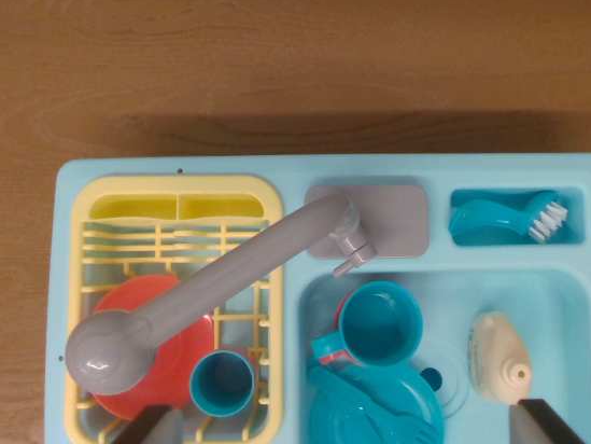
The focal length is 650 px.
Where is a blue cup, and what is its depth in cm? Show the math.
Pixel: (379, 322)
Edge pixels: (367, 285), (367, 365)
Apparent size = 365 - 285 = 80 px
Actual size: about 5.5 cm
Distance = focal length * actual size / apparent size = 650 * 5.5 / 80 = 44.7 cm
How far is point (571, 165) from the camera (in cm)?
46.3
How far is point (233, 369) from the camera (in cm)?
46.8
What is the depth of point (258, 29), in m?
0.57
